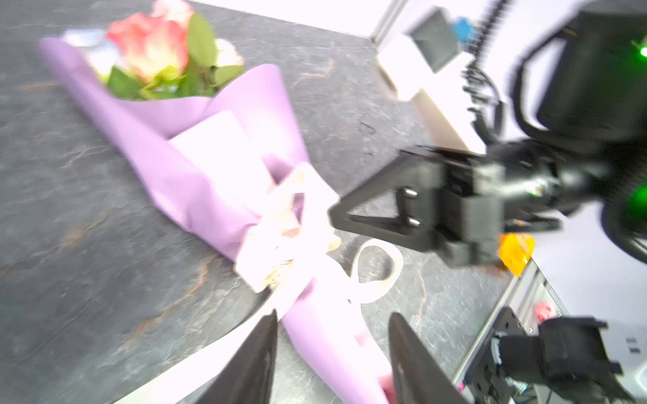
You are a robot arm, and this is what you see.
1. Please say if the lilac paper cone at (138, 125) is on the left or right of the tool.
Left for the lilac paper cone at (138, 125).
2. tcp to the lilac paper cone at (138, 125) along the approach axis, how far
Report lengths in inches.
Around 5.9 inches to go.
